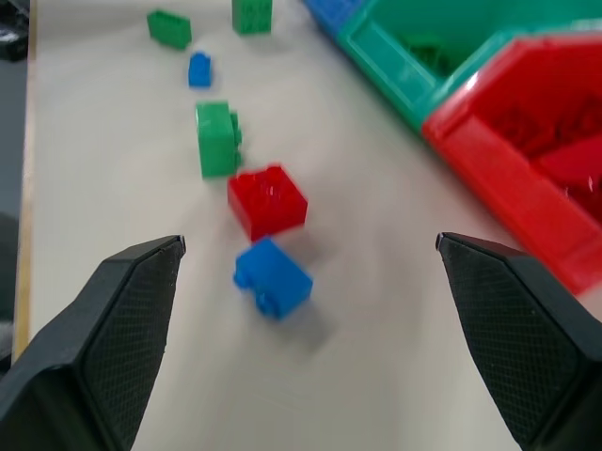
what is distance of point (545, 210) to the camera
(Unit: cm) approximately 18.4 centimetres
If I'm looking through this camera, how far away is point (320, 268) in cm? approximately 18.2 centimetres
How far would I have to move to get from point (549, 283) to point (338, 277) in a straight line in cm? approximately 11.4 centimetres
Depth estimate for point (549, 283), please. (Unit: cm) approximately 6.9 centimetres
